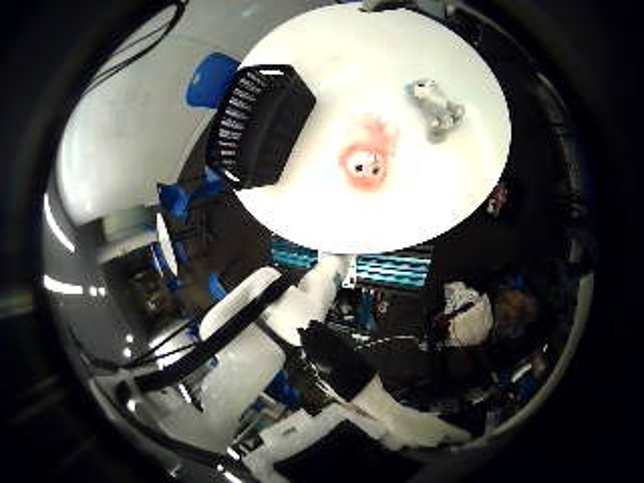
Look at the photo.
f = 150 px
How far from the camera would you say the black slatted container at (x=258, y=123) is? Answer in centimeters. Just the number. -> 44.4
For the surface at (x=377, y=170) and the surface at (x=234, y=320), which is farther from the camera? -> surface at (x=377, y=170)
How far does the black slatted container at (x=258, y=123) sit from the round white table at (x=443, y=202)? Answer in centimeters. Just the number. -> 63.1
